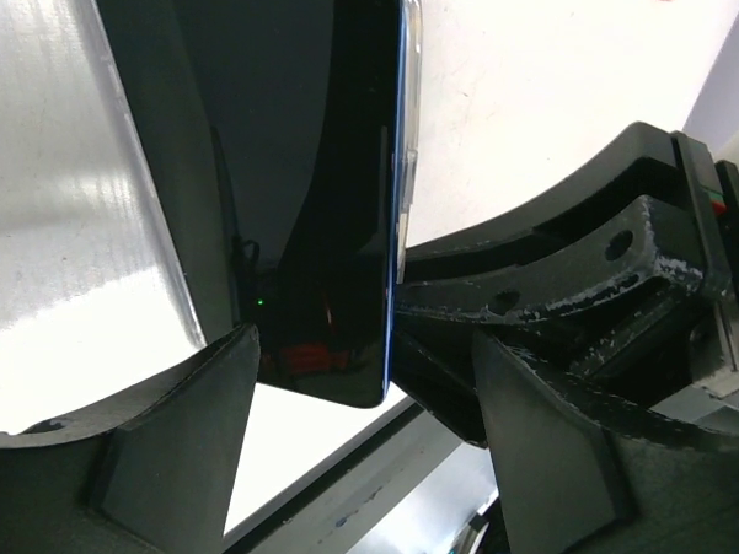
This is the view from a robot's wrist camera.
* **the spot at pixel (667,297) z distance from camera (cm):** 9.7
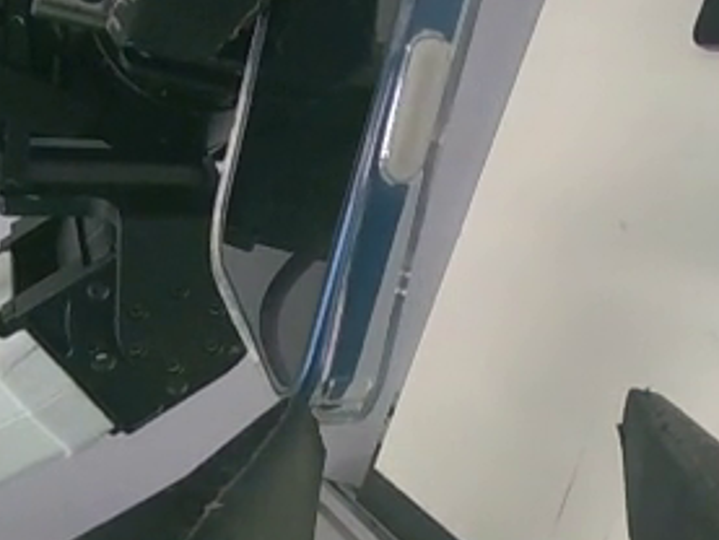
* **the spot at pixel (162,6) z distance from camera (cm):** 19.5
